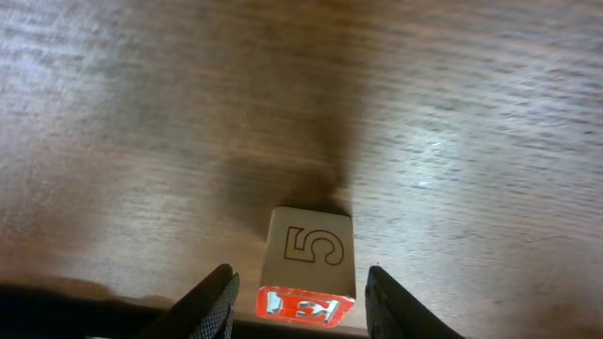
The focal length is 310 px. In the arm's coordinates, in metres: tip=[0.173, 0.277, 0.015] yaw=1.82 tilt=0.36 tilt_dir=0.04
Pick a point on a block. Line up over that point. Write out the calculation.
Block: at (306, 296)
Spot straight below the gripper: (298, 279)
Offset right in the picture ≈ 0.002 m
Offset up in the picture ≈ -0.003 m
Picture right, in the arm's axes = (cos(yaw), sin(yaw)) = (cos(1.82), sin(1.82)) = (-0.247, 0.969)
Picture up, in the arm's axes = (-sin(yaw), cos(yaw)) = (-0.969, -0.247)
Move = offset right * picture right + offset up * picture up = 0.002 * (-0.247, 0.969) + (-0.003) * (-0.969, -0.247) = (0.002, 0.003) m
Target = tip + move = (0.173, 0.277) + (0.002, 0.003) = (0.175, 0.280) m
Distance to move = sqrt(0.002^2 + 0.003^2) = 0.004 m
Lined up to begin with (within 0.02 m)? 0.004 < 0.02, so yes
